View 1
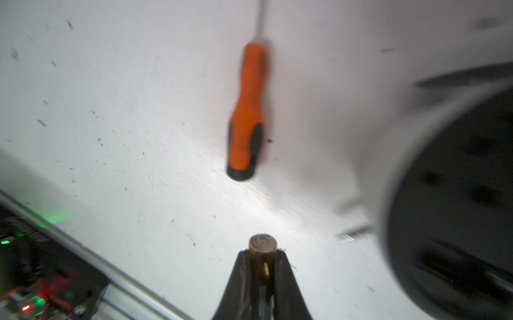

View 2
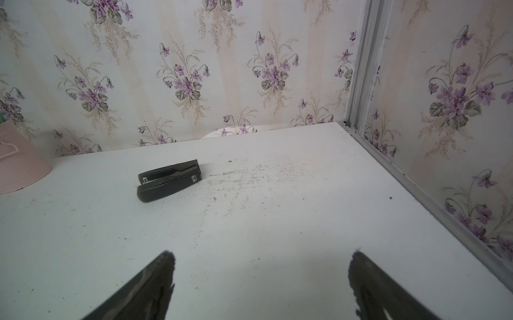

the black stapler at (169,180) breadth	2 inches
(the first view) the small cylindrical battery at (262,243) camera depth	3 inches
